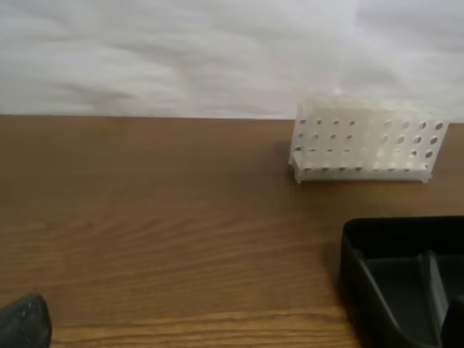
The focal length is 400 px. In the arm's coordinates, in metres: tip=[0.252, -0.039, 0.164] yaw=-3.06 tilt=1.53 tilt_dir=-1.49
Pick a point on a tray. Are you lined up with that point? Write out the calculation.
Tray: pixel (389, 319)
Where the gripper would land if lowered vertically: below the picture
Error right in the picture ≈ 0.108 m
Error up in the picture ≈ 0.128 m
Picture right, in the arm's axes = (cos(yaw), sin(yaw)) = (cos(-3.06), sin(-3.06)) = (-0.997, -0.082)
Picture up, in the arm's axes = (-sin(yaw), cos(yaw)) = (0.082, -0.997)
Move = error right × picture right + error up × picture up = 0.108 × (-0.997, -0.082) + 0.128 × (0.082, -0.997) = (-0.097, -0.136) m
Goal = tip + move = (0.252, -0.039) + (-0.097, -0.136) = (0.155, -0.175) m
Distance to move = √((-0.097)² + (-0.136)²) = 0.167 m
Lined up (within 0.02 m)? 0.167 ≥ 0.02, so no
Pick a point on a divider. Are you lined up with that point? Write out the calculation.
Divider: pixel (433, 277)
Where the gripper would land if lowered vertically: below the picture
Error right in the picture ≈ 0.178 m
Error up in the picture ≈ 0.207 m
Picture right, in the arm's axes = (cos(yaw), sin(yaw)) = (cos(-3.06), sin(-3.06)) = (-0.997, -0.082)
Picture up, in the arm's axes = (-sin(yaw), cos(yaw)) = (0.082, -0.997)
Move = error right × picture right + error up × picture up = 0.178 × (-0.997, -0.082) + 0.207 × (0.082, -0.997) = (-0.160, -0.221) m
Goal = tip + move = (0.252, -0.039) + (-0.160, -0.221) = (0.092, -0.260) m
Distance to move = √((-0.160)² + (-0.221)²) = 0.273 m
Lined up (within 0.02 m)? 0.273 ≥ 0.02, so no
